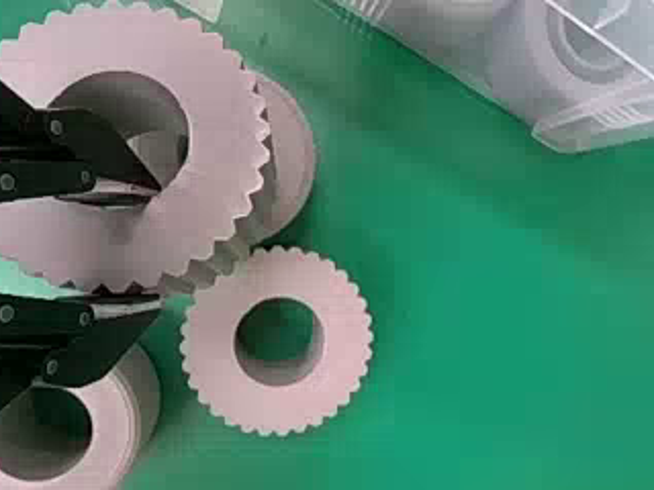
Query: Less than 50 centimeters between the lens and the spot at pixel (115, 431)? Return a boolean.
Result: true
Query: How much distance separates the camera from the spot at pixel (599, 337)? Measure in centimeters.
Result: 33.0 centimeters
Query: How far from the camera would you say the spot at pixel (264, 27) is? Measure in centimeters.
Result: 28.8 centimeters
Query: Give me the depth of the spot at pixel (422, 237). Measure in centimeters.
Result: 30.7 centimeters
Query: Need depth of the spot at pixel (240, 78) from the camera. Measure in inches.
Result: 6.0 inches
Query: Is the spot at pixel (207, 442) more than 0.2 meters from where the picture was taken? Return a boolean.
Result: true
